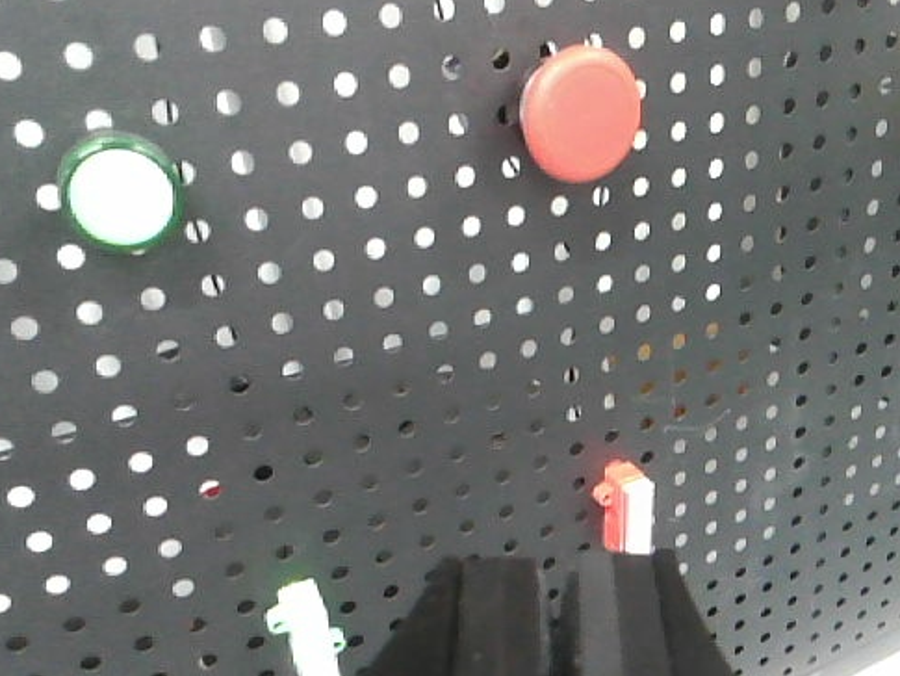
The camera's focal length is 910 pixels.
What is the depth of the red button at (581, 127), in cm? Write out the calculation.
Real size: about 3.8 cm
Endpoints: (581, 45), (581, 181)
Size in the image = 181 - 45 = 136 px
Depth = focal length * real size / size in the image = 910 * 3.8 / 136 = 25.4 cm
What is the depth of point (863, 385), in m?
0.41
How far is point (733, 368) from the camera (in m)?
0.36
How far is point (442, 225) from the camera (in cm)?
28.5
